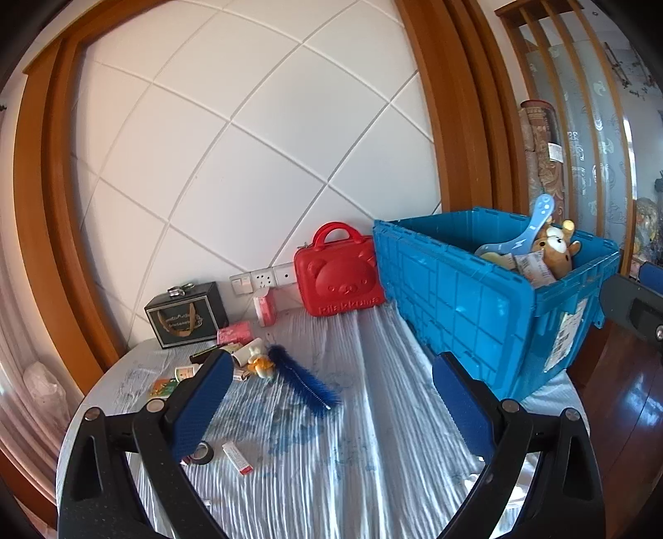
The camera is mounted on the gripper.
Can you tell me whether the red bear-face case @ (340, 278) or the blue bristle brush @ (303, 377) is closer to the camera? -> The blue bristle brush.
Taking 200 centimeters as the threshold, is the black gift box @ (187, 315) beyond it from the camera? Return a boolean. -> False
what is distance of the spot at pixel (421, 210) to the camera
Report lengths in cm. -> 94.4 centimeters.
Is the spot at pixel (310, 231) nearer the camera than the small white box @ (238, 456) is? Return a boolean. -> False
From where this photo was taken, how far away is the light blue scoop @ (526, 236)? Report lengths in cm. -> 42.1 centimeters.
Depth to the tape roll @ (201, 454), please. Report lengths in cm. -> 36.8 centimeters.
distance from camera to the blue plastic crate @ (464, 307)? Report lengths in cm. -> 34.8 centimeters.
